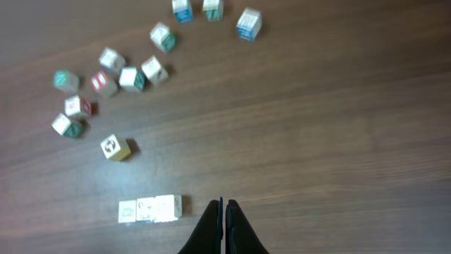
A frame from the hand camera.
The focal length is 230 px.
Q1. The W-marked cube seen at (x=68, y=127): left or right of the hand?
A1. Left.

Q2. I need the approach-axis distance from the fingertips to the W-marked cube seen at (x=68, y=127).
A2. 11.7 in.

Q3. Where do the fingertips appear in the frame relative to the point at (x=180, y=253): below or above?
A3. Above.

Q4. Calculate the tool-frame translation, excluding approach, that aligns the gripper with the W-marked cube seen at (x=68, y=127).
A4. 11.1 in to the left / 4.0 in down.

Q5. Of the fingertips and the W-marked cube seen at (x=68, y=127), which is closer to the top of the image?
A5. The W-marked cube seen at (x=68, y=127).

